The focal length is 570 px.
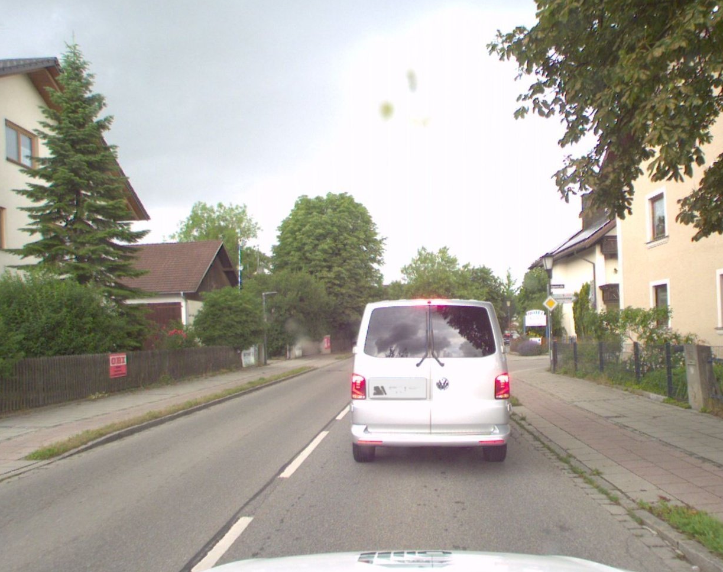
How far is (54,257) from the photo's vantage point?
58.2 ft

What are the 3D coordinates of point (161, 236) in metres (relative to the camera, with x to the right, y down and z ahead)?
(-17.14, -4.10, 51.64)

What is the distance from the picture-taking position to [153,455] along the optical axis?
7.65 metres

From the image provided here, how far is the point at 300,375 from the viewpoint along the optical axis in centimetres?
2331

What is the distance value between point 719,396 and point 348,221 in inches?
1717

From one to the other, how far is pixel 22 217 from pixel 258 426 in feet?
44.6

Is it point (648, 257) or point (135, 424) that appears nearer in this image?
point (135, 424)

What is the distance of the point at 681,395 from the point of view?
35.2 ft

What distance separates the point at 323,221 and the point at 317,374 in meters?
28.8

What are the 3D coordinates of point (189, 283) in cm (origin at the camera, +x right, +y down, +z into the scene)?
(-1172, -8, 4068)

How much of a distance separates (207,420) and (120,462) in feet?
11.4

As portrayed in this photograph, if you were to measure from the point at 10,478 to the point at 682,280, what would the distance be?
16.7m

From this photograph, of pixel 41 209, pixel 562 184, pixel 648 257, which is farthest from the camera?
pixel 648 257

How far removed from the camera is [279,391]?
53.1 feet

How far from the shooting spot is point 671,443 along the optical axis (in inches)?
278

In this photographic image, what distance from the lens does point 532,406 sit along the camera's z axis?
11.6 metres

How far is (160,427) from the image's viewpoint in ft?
33.1

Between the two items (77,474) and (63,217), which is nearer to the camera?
(77,474)

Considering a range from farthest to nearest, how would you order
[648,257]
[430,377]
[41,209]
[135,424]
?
[648,257], [41,209], [135,424], [430,377]

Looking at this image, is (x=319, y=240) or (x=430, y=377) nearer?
(x=430, y=377)

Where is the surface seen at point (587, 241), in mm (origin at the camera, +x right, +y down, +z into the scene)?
(14671, -2772, 36368)

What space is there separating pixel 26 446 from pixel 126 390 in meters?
7.73

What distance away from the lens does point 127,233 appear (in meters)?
17.3
